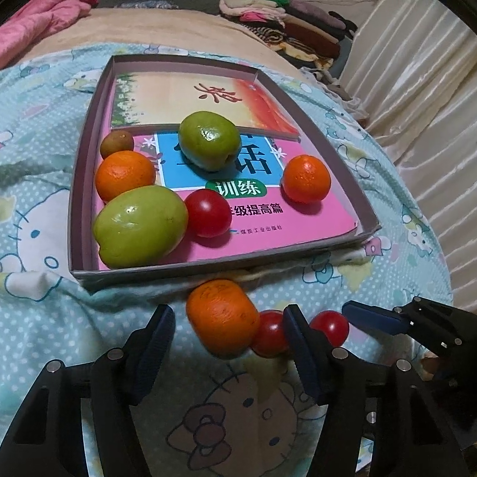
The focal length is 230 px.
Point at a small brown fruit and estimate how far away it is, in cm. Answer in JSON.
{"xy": [116, 143], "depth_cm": 12.6}
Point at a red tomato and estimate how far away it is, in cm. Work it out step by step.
Location: (207, 212)
Edges: (206, 188), (211, 238)
Span in pixels = √((211 − 206)² + (238 − 188)²) = 50 px
Real span ≈ 2.9 cm
Distance = focal length × real span ÷ span in pixels = 230 × 2.9 ÷ 50 = 13.3 cm
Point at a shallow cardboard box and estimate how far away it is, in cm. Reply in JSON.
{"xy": [82, 205], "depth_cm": 10.7}
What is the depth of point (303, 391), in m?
0.128
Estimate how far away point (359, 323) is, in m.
0.159
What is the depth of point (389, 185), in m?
0.284
